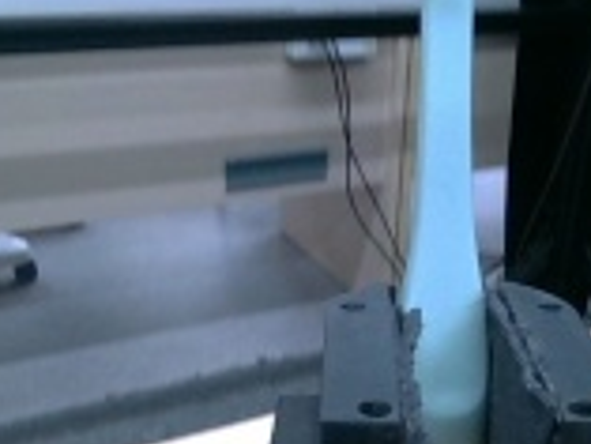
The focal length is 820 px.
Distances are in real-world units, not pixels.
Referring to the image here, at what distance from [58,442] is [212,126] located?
66.0cm

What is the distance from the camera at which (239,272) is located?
7.167ft

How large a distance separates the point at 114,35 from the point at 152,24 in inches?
2.08

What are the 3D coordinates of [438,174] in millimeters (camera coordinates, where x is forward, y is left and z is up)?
(106, -19, 6)

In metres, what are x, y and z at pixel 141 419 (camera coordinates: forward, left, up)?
(1.575, 0.295, -0.383)

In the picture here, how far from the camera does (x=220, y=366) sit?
5.736ft

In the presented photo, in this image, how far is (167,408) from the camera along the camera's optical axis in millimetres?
1611

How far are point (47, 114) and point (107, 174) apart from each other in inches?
6.07

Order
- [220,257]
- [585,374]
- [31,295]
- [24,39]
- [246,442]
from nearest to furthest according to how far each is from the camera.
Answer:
[585,374] → [246,442] → [24,39] → [31,295] → [220,257]

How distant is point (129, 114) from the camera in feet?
5.07

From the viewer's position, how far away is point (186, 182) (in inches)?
64.56

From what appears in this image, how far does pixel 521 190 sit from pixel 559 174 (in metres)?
0.11

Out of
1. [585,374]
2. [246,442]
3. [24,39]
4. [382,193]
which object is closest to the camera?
[585,374]

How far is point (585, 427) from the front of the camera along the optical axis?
0.07 metres

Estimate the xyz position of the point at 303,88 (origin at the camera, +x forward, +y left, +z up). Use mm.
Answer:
(1665, -19, 261)

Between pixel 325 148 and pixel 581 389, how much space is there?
167.3 centimetres

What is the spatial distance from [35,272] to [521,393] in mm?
2176

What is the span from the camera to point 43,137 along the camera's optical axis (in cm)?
149.7

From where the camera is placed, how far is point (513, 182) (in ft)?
5.40

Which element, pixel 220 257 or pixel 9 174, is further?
pixel 220 257

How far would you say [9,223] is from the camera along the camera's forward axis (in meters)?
1.53

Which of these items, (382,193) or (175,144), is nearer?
(175,144)
